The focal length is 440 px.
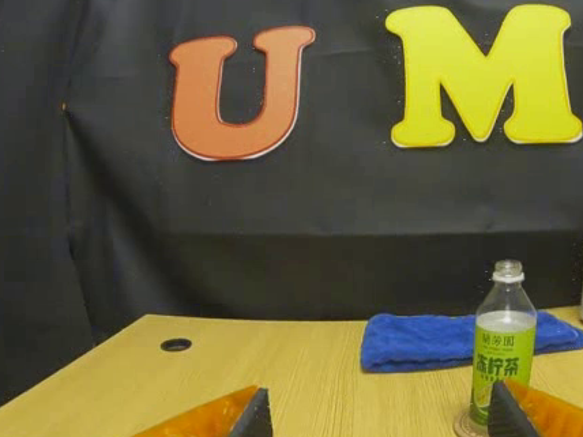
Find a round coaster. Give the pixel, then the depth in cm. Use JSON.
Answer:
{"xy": [467, 430], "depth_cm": 36.6}

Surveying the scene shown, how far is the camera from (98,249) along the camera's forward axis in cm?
87.8

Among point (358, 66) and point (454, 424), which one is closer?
point (454, 424)

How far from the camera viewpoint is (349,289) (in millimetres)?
732

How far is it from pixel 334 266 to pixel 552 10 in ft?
2.17

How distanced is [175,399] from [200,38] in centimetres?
75.4

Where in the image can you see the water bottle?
(504, 345)

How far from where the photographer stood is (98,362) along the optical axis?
0.61 m

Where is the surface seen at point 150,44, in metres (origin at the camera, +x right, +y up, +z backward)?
(-0.324, 0.424, -0.852)

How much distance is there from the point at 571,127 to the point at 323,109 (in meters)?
0.43

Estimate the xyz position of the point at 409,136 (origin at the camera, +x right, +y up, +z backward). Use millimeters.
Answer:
(193, 156, -694)

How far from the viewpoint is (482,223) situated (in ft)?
2.13

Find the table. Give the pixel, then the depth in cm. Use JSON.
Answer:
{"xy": [348, 383], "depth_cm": 51.9}

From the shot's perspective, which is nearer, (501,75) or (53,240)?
(501,75)

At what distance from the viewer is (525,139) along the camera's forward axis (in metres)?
0.63

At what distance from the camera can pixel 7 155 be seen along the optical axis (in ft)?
2.50

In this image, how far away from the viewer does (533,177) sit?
24.64 inches

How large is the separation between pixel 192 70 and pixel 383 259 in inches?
22.21

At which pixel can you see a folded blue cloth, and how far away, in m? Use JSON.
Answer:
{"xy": [443, 339], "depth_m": 0.551}

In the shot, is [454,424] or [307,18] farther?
[307,18]

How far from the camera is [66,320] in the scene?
0.86 metres
